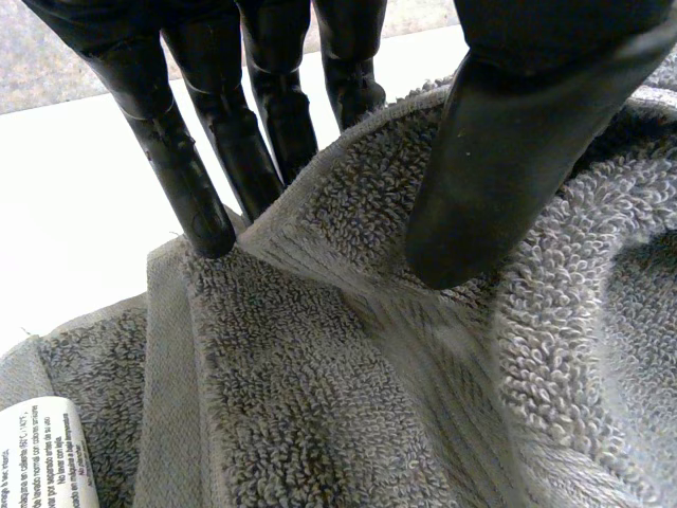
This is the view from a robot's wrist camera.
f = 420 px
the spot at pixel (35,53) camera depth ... 49.8 cm
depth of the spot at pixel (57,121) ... 47.1 cm
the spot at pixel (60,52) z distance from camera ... 50.8 cm
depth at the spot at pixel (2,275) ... 25.2 cm
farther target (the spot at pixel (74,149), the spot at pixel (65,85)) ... the spot at pixel (65,85)
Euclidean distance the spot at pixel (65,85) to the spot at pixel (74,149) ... 19.6 cm
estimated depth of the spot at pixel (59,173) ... 35.7 cm
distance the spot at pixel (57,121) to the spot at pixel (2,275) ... 29.9 cm
